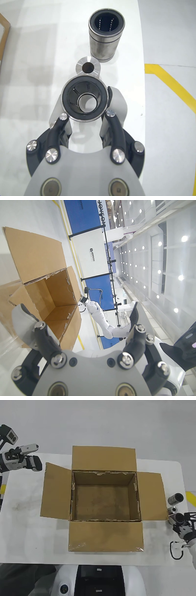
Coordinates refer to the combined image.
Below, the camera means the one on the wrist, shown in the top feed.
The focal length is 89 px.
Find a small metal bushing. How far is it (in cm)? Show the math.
Location: (88, 67)
Edge pixels: (76, 64), (100, 67)
Size in the image = sqrt((100 - 76)^2 + (67 - 64)^2) = 24 px
True size: about 3.7 cm
Depth = focal length * true size / size in the image = 89 * 3.7 / 24 = 13.7 cm
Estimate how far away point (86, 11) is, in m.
0.203
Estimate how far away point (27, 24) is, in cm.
21.5
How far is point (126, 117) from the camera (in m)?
0.164
